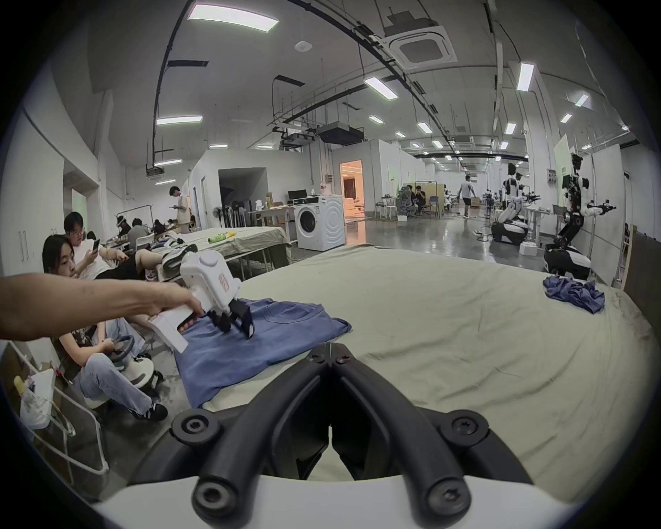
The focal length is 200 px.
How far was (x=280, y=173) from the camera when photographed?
6861 mm

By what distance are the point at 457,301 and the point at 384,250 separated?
0.665m

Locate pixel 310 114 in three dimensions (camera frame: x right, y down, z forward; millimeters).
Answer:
(-799, -6040, 6350)

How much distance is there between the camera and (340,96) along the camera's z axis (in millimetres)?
3876

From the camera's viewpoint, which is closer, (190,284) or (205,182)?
(190,284)

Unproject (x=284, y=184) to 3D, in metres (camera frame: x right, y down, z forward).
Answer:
(-1.801, -3.138, 7.065)

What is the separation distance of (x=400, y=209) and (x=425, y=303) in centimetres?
658.8

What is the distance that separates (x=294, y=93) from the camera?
5.307 m

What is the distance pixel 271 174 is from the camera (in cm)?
666.6

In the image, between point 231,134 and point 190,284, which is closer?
point 190,284

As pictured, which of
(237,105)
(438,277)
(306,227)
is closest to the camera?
(438,277)

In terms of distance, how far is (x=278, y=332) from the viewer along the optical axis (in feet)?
1.436

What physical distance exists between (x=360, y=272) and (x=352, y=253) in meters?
0.326

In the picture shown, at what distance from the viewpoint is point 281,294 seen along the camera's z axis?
689 mm

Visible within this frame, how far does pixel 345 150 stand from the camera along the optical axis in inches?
277.79

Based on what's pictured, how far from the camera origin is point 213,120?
5.368m

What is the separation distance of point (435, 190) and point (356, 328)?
7.305 meters

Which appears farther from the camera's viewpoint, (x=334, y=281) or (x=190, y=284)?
(x=334, y=281)

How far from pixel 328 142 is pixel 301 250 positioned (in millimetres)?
5660

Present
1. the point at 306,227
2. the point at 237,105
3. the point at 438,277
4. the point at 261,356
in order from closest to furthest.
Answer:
the point at 261,356 < the point at 438,277 < the point at 306,227 < the point at 237,105

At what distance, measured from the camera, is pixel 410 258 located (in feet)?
3.169

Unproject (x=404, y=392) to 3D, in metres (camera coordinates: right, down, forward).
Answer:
(0.125, 0.216, 0.273)

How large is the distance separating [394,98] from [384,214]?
3.942m
